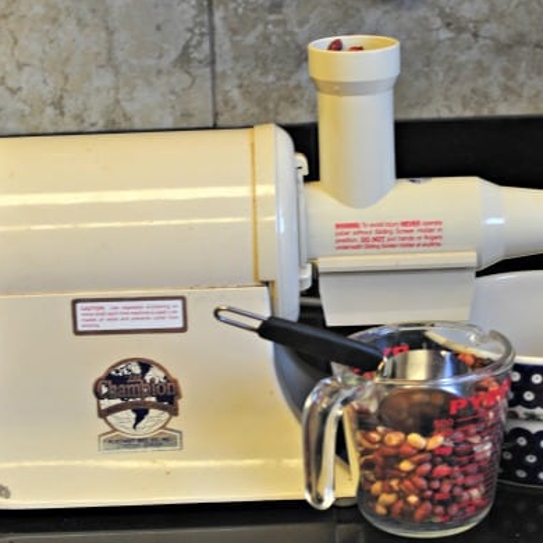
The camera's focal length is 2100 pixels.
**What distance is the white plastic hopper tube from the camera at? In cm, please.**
141 cm

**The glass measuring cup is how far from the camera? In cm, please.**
134 cm

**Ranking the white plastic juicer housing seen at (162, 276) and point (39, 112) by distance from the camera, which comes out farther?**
Point (39, 112)

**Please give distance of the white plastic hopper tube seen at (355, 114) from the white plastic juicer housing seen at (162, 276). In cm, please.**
17 cm

